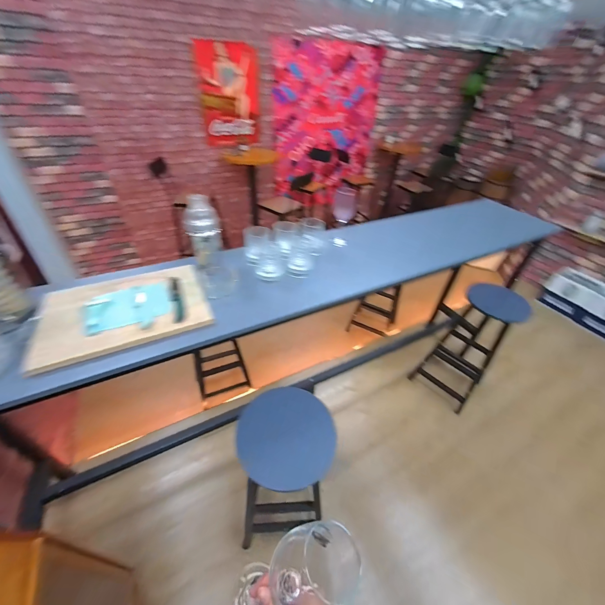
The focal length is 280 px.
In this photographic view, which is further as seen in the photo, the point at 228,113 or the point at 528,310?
the point at 228,113

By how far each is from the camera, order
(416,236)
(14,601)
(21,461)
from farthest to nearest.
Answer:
(416,236) > (21,461) > (14,601)

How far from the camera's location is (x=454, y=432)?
137.9cm

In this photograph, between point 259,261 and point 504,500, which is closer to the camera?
point 259,261

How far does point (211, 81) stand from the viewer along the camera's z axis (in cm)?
207.1

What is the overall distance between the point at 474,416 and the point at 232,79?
2826 mm

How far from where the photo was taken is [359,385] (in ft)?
5.29

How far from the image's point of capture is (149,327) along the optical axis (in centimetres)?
64.3

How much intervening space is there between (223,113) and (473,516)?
10.019ft

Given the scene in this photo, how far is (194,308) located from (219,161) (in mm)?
2068

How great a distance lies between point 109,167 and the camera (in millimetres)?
2075

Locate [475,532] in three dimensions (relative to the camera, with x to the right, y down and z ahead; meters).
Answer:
(0.794, 1.055, 1.265)

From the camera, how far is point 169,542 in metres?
1.08

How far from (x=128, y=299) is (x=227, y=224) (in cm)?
192.6

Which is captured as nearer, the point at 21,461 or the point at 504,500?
the point at 21,461

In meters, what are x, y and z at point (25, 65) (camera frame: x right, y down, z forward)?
(-1.582, -1.353, 1.572)

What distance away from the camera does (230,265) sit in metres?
0.85

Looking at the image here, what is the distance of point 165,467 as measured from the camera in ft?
4.15

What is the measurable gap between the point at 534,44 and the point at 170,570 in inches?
81.22

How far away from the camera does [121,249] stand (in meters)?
2.43

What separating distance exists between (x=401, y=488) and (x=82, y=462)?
150.1cm

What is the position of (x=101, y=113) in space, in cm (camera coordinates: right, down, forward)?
(-138.2, -130.1, 189.2)

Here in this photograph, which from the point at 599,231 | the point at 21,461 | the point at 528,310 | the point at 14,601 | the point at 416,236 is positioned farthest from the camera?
the point at 599,231
